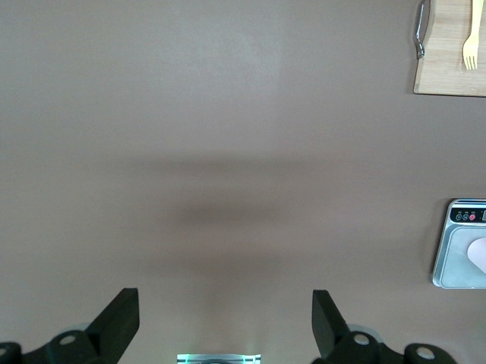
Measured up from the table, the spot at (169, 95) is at 0 mm.
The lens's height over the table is 547 mm.
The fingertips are 406 mm off the table.
